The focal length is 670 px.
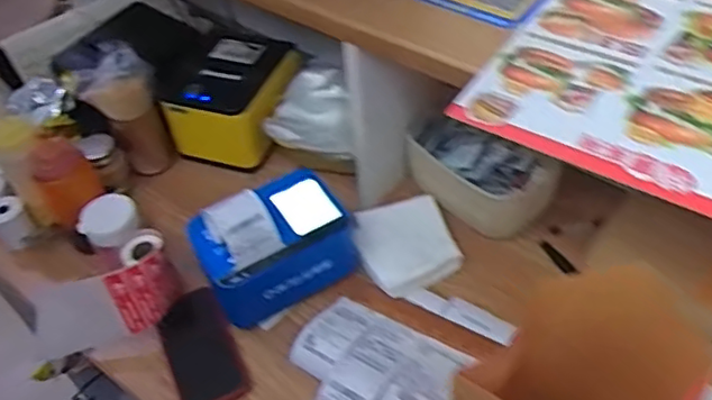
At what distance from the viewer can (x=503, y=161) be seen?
2.978 ft

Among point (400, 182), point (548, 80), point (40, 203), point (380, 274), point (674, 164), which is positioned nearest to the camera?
point (674, 164)

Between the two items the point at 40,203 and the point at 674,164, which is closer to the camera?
the point at 674,164

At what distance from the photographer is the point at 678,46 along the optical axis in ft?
2.042

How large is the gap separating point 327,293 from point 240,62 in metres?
0.537

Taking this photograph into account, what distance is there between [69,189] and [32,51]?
0.635 metres

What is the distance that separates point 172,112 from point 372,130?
41.4 centimetres

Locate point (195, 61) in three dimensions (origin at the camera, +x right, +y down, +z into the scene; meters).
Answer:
(-0.293, -0.254, 1.228)

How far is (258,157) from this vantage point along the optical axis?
1.159 m

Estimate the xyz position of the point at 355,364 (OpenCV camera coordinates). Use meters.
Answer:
(-0.001, 0.186, 0.757)

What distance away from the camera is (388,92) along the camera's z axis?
862 millimetres

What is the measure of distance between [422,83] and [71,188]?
0.654m

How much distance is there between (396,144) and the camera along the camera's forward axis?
939mm

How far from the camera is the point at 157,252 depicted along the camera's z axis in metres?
0.832

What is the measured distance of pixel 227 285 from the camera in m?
0.802

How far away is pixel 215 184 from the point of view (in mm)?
1178

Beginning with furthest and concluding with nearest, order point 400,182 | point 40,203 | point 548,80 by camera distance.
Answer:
point 40,203, point 400,182, point 548,80

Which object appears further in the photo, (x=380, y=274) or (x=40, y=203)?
(x=40, y=203)

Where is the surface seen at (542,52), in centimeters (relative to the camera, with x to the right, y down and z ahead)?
(18.0, -14.2, 64.5)

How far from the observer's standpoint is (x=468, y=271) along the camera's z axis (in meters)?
0.935

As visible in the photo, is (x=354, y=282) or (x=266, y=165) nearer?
(x=354, y=282)

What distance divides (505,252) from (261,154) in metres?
0.462

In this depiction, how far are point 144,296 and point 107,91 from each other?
49.8cm
